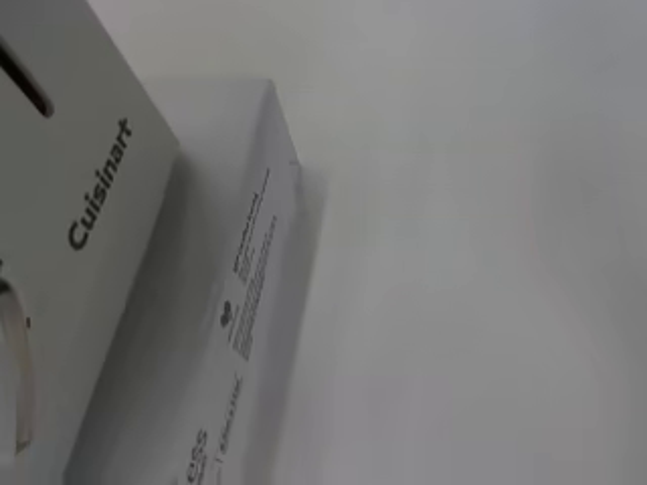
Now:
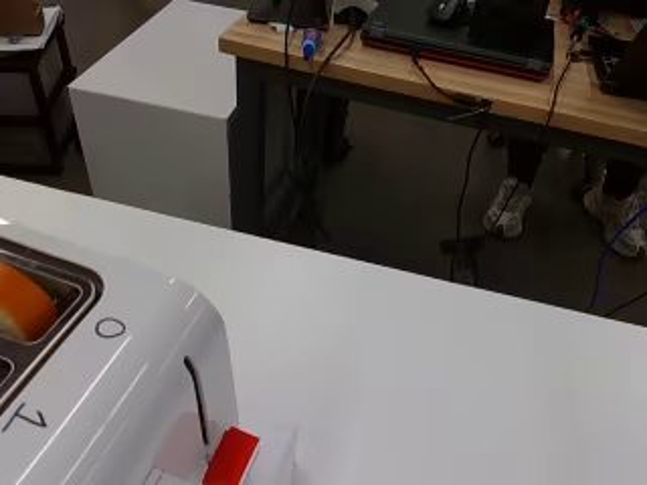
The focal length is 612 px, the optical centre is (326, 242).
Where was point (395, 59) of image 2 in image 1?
out of view
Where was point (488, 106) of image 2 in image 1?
out of view
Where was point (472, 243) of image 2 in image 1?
out of view
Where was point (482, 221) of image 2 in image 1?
out of view
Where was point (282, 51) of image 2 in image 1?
out of view
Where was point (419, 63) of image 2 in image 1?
out of view
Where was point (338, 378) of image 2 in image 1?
[369, 60]
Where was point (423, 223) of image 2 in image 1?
out of view
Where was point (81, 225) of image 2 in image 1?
out of view
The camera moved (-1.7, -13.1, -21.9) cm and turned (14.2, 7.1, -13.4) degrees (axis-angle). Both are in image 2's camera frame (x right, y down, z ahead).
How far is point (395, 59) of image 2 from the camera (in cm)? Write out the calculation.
Match in image 1: out of view, so can't triangulate
Estimated depth ≈ 110.7 cm
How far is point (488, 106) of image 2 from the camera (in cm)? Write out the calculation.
Match in image 1: out of view, so can't triangulate
Estimated depth ≈ 104.3 cm
